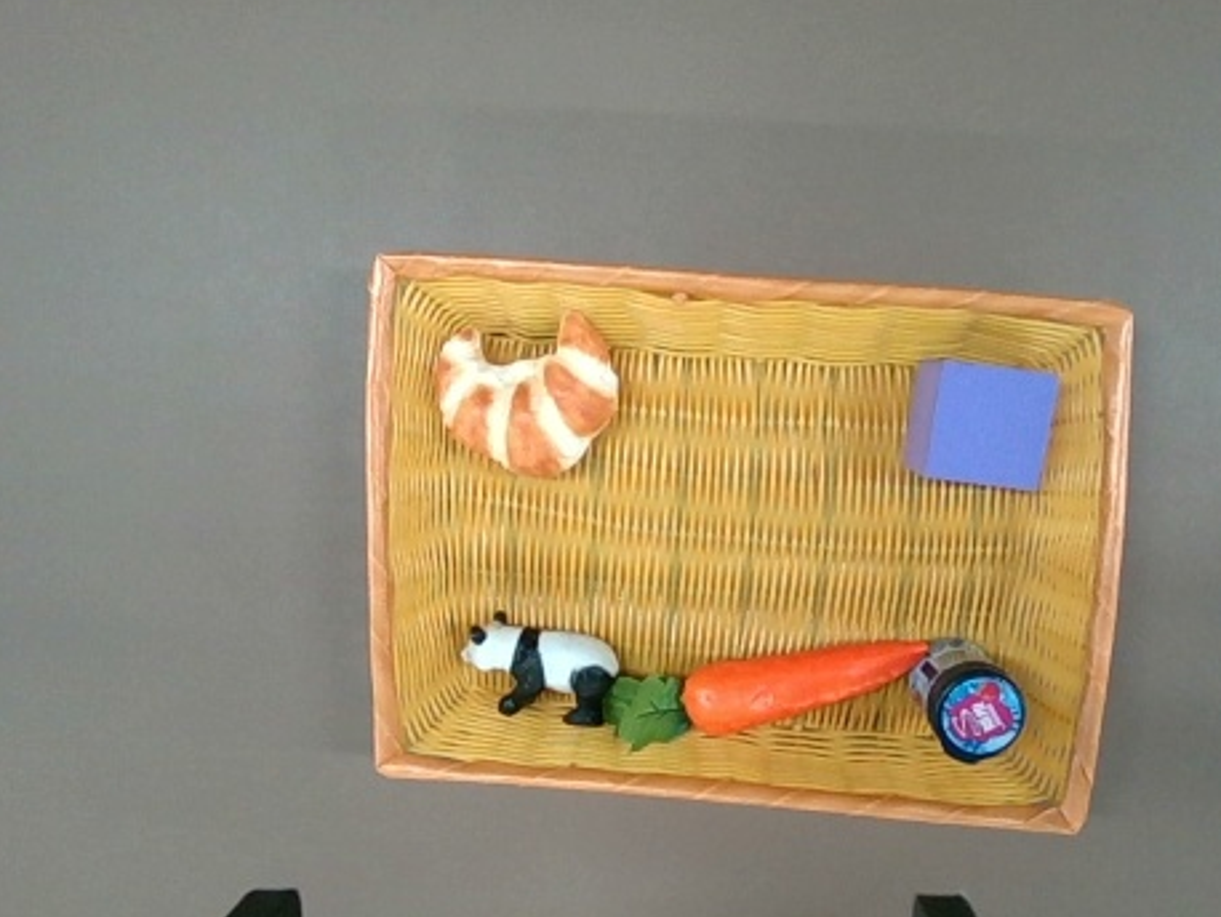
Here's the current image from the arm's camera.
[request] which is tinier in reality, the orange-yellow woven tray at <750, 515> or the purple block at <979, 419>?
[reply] The purple block
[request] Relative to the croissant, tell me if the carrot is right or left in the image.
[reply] Right
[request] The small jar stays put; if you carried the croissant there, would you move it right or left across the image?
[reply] Right
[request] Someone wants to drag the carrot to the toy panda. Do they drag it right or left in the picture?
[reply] Left
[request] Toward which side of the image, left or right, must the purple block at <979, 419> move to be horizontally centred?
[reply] Left
